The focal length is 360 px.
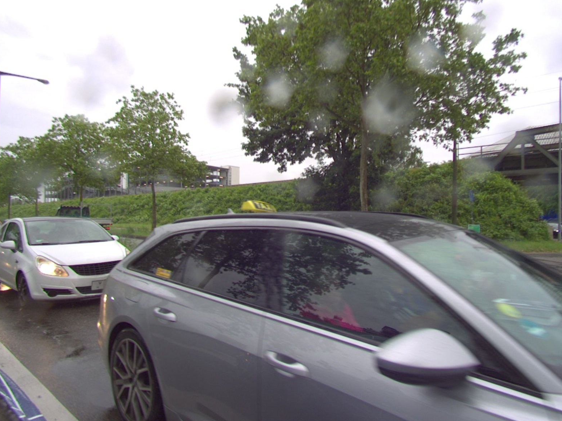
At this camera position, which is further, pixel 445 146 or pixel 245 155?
pixel 245 155

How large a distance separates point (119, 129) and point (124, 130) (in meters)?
0.63

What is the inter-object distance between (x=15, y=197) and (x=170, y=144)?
146ft

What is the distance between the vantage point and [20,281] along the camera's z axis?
588cm

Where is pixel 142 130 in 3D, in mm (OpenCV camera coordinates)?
(-9783, -5538, 25717)

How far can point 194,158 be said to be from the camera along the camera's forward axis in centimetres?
2837

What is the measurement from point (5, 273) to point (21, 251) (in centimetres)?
77

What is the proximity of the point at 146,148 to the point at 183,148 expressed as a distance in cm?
501

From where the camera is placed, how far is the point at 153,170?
92.2 feet

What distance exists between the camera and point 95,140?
36.0 meters

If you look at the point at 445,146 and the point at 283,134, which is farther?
the point at 283,134

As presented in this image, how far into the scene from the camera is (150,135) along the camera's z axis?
27179 mm

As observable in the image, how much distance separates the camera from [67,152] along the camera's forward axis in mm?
36686

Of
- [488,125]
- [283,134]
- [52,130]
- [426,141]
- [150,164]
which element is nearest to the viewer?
[488,125]

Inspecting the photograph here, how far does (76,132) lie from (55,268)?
118 feet

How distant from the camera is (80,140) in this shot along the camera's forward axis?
3964 centimetres

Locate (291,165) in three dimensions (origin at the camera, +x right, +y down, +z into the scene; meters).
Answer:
(0.76, -3.13, 25.46)

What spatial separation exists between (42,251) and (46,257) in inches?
11.0

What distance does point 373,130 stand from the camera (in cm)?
1738

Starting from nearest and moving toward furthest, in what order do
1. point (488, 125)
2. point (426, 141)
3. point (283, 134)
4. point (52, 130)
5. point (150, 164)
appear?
point (488, 125), point (426, 141), point (283, 134), point (150, 164), point (52, 130)

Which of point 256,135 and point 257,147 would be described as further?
point 257,147

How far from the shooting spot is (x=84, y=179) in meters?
34.2

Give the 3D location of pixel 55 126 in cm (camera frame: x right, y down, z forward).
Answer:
(-2375, -858, 3866)
